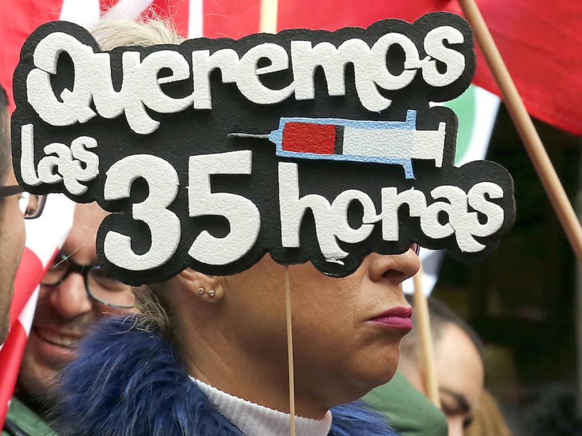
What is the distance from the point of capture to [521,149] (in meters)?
14.1

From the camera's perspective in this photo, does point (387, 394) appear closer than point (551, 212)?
Yes

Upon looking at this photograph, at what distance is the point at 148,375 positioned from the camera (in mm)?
3286

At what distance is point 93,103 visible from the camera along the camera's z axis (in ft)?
10.1

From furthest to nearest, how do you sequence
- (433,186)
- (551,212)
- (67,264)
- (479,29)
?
(551,212) → (67,264) → (479,29) → (433,186)

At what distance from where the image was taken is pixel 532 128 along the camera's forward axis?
441cm

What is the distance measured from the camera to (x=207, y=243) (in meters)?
3.01

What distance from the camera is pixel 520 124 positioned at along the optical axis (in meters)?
4.37

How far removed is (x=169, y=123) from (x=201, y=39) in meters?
0.13

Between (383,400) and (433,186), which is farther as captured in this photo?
(383,400)

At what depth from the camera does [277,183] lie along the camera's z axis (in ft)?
9.94

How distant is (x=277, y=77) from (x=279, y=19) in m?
1.97

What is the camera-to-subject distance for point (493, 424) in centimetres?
715

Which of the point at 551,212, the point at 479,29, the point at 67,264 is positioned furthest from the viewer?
the point at 551,212

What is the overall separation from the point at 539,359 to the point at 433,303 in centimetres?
841

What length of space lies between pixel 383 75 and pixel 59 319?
2.18 metres

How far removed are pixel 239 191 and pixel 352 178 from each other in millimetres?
163

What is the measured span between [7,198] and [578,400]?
943 cm

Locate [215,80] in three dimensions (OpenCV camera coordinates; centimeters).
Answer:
(-11, -20, 306)

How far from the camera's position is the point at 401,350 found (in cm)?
627

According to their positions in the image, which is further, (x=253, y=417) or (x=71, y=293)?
(x=71, y=293)

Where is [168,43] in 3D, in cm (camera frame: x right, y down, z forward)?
(-19, -28, 335)

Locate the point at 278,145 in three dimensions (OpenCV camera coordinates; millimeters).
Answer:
(-18, -104, 3031)
